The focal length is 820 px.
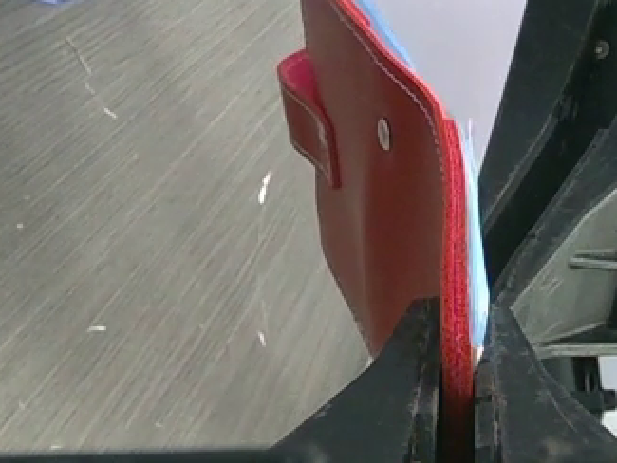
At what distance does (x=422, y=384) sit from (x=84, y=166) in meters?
0.279

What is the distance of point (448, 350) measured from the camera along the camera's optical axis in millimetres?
110

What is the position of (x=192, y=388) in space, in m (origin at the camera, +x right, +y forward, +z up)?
(-0.050, 0.390, -0.071)

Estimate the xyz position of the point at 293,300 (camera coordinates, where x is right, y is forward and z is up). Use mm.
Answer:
(-6, 492, -40)

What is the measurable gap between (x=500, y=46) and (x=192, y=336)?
43.7cm

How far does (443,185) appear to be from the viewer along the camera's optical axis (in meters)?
0.129

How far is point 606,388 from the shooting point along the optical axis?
0.483 metres

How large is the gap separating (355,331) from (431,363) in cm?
45.8

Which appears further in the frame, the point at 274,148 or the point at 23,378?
the point at 274,148

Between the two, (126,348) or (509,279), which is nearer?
(509,279)

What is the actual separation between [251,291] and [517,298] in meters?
0.286

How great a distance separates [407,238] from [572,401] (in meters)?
0.068

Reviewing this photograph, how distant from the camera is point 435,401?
100mm

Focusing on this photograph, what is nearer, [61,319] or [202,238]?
[61,319]

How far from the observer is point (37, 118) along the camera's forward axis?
0.338 meters

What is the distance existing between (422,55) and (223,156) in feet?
1.105

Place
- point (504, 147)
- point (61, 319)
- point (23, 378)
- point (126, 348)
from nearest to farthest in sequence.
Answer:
point (504, 147) < point (23, 378) < point (61, 319) < point (126, 348)

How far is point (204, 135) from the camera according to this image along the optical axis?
0.441 m

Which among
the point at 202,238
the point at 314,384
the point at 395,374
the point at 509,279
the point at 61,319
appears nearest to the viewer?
the point at 395,374

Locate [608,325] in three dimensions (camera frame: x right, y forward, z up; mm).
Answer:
(85, 222, -27)

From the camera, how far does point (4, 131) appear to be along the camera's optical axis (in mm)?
321

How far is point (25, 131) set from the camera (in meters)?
0.331

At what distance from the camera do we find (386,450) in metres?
0.079
